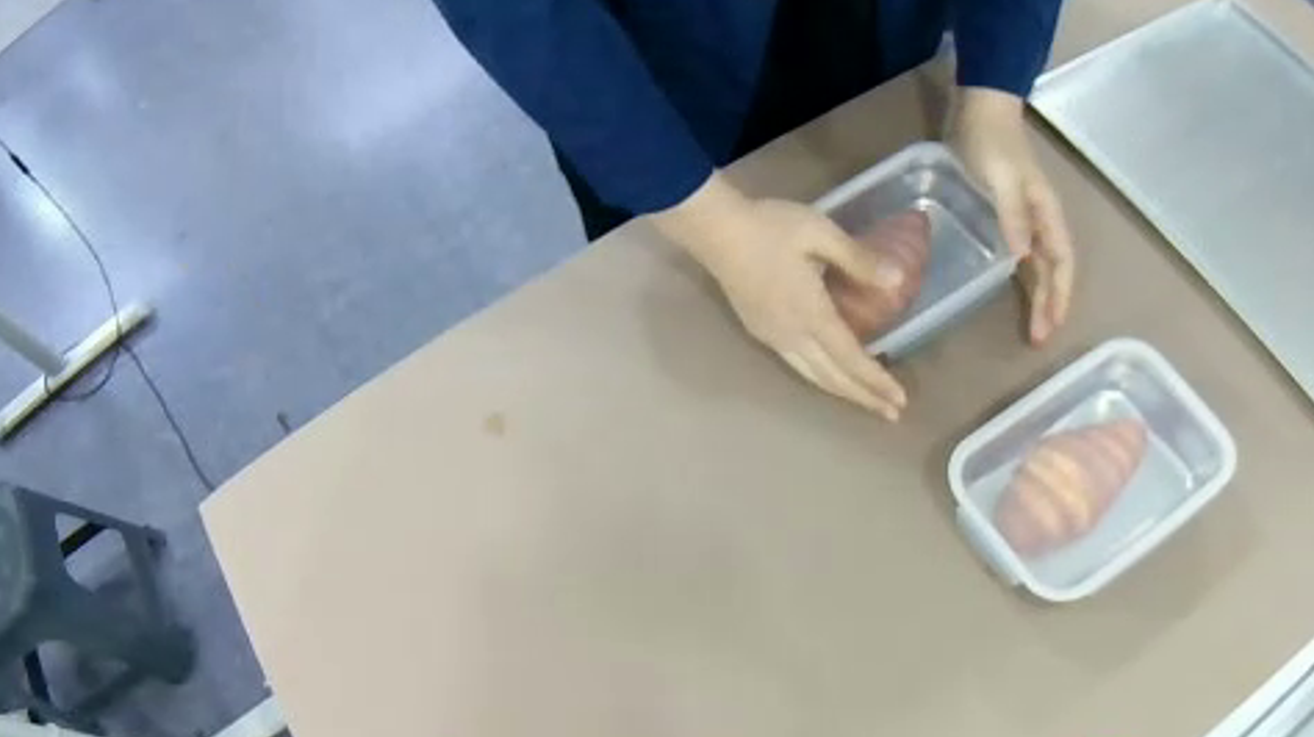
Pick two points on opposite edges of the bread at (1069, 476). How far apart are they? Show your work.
True size ≈ 7.0 cm
Endpoints: (1037, 445), (1106, 513)
Apparent size = √((1106 - 1037)² + (513 - 445)²) = 97 px
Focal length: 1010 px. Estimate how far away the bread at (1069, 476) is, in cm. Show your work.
Depth = focal length × true size / apparent size = 1010 × 7.0 / 97 = 72.9 cm
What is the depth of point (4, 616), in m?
1.178
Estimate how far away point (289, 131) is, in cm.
200.8
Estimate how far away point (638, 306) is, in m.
0.790
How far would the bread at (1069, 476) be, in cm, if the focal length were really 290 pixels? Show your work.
Depth = focal length × true size / apparent size = 290 × 7.0 / 97 = 20.9 cm
